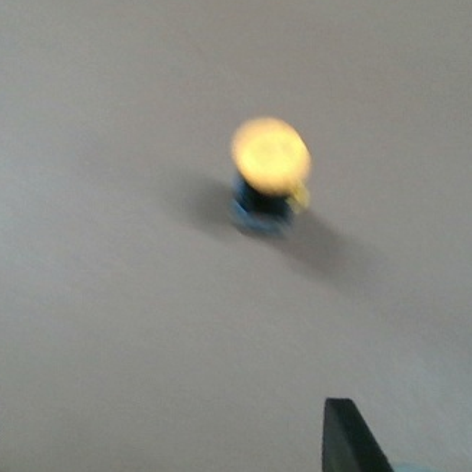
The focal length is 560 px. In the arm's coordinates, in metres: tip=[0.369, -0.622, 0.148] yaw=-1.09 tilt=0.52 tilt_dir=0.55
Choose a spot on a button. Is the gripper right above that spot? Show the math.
Button: at (270, 162)
Spot straight below the gripper: (191, 450)
Gap right in the image ≈ 0.047 m
Gap up in the image ≈ 0.127 m
Image right, in the arm's axes = (cos(yaw), sin(yaw)) = (cos(-1.09), sin(-1.09)) = (0.462, -0.887)
Image up, in the arm's axes = (-sin(yaw), cos(yaw)) = (0.887, 0.462)
Move = gap right × image right + gap up × image up = 0.047 × (0.462, -0.887) + 0.127 × (0.887, 0.462) = (0.134, 0.017) m
New position = tip + move = (0.369, -0.622) + (0.134, 0.017) = (0.503, -0.605) m
Length of the move = √(0.134² + 0.017²) = 0.135 m
Lined up (within 0.02 m)? 0.135 ≥ 0.02, so no
